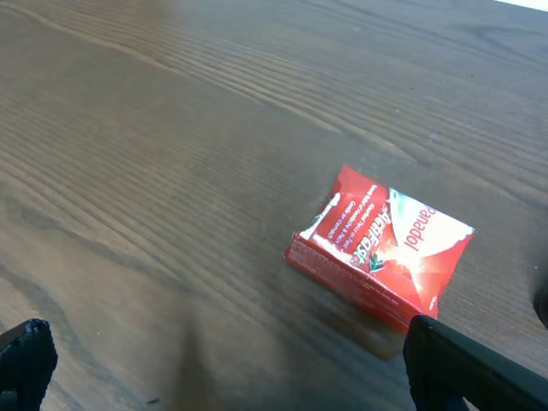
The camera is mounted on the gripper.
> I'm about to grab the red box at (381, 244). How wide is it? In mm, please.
That'd be about 75 mm.
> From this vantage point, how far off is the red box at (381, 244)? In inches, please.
Depth: 8.0 in.
